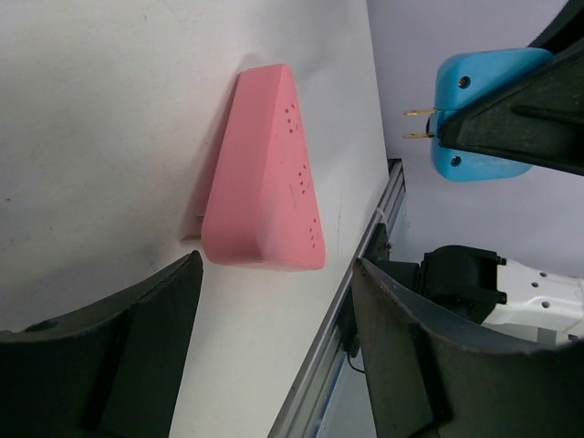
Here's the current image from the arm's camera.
If this photo were flipped upside down, would the blue plug appear above the pink socket block at pixel [262, 219]?
(1) no (2) yes
Answer:
(1)
Is it wrong to say that the blue plug sits left of the pink socket block at pixel [262, 219] from the camera's point of view?
(1) yes (2) no
Answer:
(1)
After releasing the blue plug, which way in the camera image should the wrist move to get to the pink socket block at pixel [262, 219], right or left?
(1) left (2) right
Answer:
(1)
